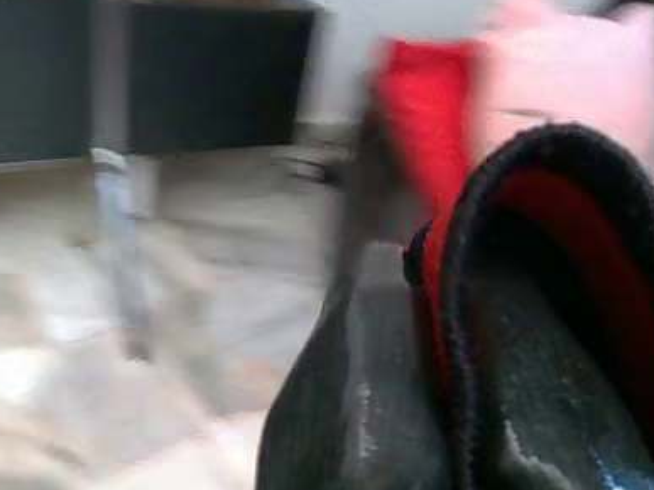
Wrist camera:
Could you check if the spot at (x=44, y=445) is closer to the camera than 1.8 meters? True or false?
true

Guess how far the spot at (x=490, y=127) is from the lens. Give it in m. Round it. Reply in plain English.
The spot at (x=490, y=127) sits about 1.02 meters away.

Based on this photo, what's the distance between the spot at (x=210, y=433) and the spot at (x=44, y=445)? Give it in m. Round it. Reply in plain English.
~0.26 meters

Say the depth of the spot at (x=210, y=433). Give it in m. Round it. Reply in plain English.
That's 1.15 meters.

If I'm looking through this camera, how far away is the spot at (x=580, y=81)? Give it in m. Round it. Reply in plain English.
It's roughly 1.04 meters from the lens.

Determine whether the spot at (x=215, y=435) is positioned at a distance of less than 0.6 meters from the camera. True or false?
false

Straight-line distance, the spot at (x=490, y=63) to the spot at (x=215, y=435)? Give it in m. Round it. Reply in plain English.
About 0.74 meters, straight-line.

